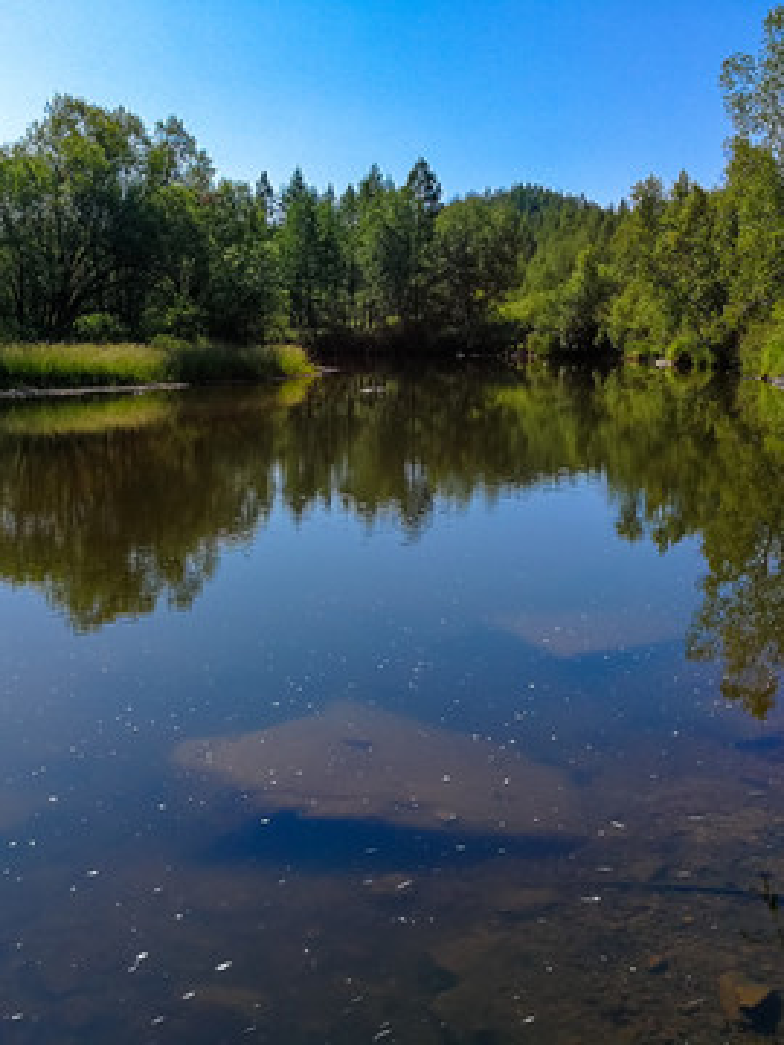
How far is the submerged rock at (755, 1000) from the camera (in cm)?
420.3
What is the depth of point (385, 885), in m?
5.152
